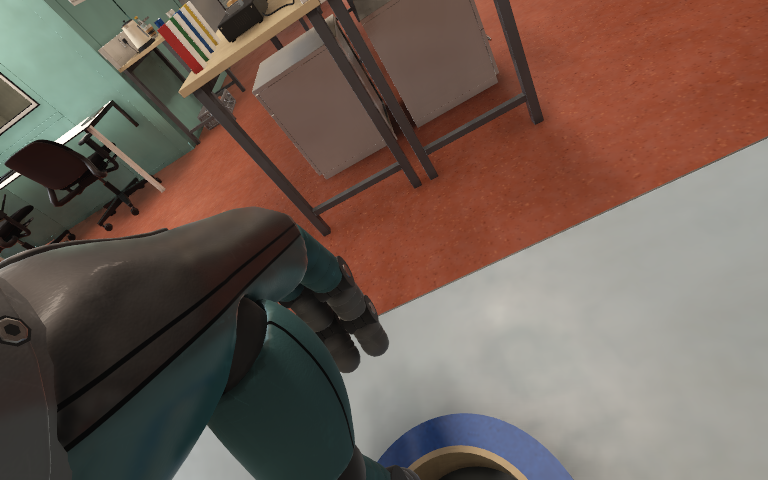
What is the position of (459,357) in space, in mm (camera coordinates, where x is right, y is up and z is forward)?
(47, -73, 252)

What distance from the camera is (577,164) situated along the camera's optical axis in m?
1.455

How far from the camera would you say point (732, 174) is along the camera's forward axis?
24.0cm

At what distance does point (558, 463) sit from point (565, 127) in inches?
65.49

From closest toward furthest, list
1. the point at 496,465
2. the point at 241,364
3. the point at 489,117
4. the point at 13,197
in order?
the point at 241,364, the point at 496,465, the point at 489,117, the point at 13,197

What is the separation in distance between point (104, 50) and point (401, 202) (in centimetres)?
324.9

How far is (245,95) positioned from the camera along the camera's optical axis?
14.482ft

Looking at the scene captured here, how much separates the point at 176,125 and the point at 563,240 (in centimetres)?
441.9

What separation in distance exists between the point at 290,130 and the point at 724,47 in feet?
5.962

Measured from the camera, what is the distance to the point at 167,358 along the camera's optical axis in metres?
0.061

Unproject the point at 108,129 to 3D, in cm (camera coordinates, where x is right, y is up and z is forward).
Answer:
(-260.2, 104.4, 384.2)

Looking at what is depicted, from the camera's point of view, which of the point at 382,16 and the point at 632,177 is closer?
the point at 632,177

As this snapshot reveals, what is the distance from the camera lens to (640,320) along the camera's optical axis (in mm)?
214

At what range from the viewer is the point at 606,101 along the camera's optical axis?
5.203 ft

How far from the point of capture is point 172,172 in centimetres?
392.2

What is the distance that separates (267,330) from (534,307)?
201 mm

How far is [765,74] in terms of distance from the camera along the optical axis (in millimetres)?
1304

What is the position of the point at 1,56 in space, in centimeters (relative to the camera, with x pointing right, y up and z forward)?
(-314.1, 150.7, 334.0)

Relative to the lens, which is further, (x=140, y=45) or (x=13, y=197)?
(x=13, y=197)

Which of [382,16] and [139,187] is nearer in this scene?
[382,16]

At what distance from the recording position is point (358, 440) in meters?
0.250

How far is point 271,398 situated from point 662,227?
24.8 centimetres

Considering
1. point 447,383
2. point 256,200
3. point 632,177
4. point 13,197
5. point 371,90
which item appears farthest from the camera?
point 13,197
